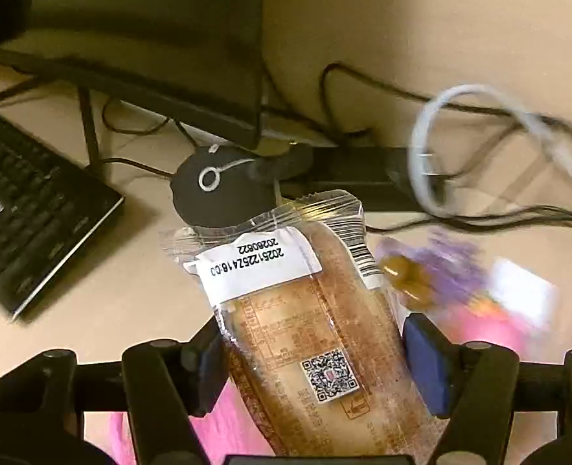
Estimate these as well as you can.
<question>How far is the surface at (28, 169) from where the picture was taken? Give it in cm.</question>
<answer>37cm</answer>
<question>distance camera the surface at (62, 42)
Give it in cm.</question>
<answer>38cm</answer>
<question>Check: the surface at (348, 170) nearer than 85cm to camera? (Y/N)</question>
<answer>Y</answer>
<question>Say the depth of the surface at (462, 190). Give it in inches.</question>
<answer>15in</answer>
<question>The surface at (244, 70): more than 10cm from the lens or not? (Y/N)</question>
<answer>Y</answer>
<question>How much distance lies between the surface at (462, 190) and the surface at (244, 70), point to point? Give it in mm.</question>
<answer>219mm</answer>
